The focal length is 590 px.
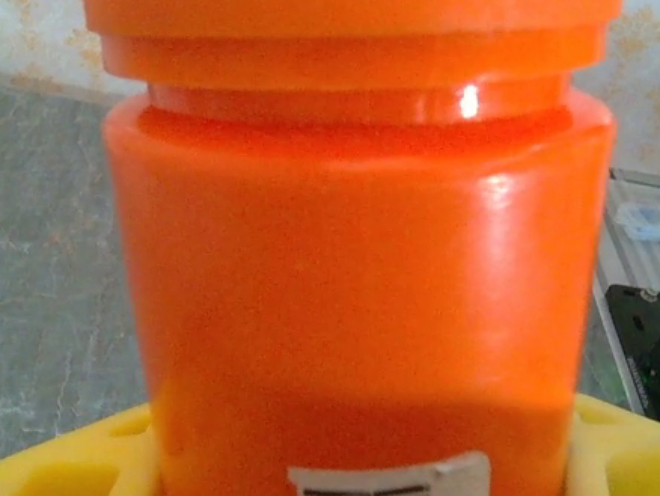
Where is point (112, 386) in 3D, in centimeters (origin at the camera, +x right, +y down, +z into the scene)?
(-13.3, 8.4, 37.7)

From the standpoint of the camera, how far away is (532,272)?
0.167 ft

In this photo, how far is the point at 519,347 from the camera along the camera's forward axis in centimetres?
5.4

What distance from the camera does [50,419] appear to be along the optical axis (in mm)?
356

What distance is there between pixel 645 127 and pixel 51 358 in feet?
2.022

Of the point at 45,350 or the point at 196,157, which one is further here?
the point at 45,350

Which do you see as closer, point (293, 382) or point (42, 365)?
point (293, 382)

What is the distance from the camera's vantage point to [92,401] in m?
0.368

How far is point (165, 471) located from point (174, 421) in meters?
0.010

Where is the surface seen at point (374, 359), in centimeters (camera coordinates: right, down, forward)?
(0.4, 0.9, 5.1)

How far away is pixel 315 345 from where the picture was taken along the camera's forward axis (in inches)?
1.99

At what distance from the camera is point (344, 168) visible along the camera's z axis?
4.4 cm

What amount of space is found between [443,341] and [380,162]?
17 millimetres

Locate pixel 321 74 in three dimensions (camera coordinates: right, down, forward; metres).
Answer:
(-0.001, -0.013, 0.044)

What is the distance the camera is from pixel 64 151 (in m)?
0.554

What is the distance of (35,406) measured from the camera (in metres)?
0.360

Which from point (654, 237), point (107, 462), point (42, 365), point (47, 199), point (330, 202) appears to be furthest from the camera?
point (654, 237)

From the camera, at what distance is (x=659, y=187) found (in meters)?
0.649

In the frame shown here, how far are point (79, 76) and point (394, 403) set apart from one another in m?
0.726

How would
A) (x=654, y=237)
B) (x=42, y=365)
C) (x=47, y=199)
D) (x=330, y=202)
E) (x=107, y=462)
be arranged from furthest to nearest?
(x=654, y=237) > (x=47, y=199) > (x=42, y=365) > (x=107, y=462) > (x=330, y=202)

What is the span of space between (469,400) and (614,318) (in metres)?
0.477

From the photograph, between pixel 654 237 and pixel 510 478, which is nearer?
pixel 510 478

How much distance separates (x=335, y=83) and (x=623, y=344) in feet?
1.565
